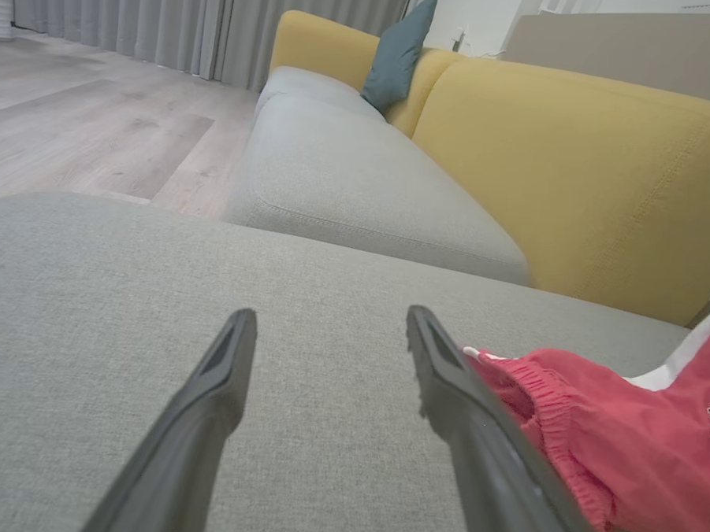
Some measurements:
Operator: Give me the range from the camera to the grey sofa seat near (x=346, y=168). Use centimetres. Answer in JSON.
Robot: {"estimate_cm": 76.0}
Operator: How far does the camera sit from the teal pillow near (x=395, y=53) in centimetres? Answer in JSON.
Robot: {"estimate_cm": 178.0}
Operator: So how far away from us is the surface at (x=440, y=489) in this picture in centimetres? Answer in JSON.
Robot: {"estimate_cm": 21.0}
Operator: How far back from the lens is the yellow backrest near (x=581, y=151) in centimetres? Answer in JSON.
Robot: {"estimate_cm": 75.8}
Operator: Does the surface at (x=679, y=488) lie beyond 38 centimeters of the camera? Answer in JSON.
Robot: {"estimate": false}
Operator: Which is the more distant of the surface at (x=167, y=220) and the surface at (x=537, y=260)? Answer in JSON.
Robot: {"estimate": "surface at (x=537, y=260)"}
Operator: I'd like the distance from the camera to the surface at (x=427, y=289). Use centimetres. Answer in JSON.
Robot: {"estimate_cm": 41.3}
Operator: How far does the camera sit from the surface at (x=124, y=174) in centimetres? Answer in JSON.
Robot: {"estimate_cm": 126.2}
